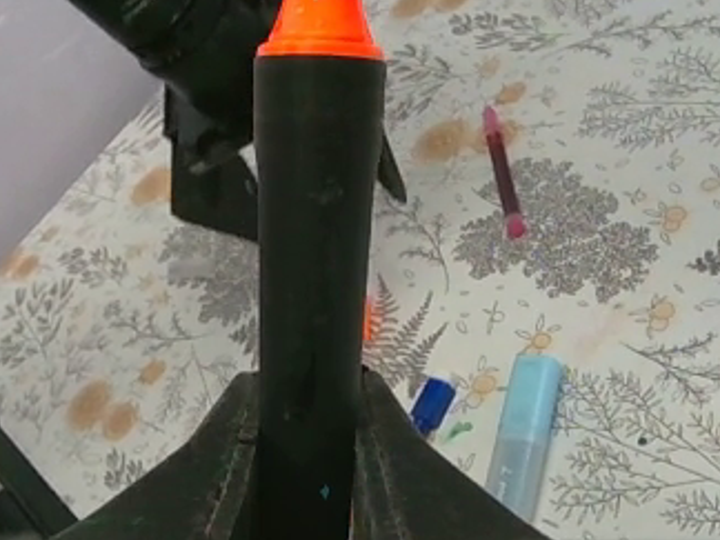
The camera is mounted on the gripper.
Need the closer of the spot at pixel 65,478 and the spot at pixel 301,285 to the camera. That's the spot at pixel 301,285.
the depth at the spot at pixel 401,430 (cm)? That's 11.4 cm.
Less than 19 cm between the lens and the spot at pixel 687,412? Nope.
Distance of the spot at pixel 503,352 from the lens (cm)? 45.8 cm or so.
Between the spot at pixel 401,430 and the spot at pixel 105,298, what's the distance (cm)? 59.5 cm
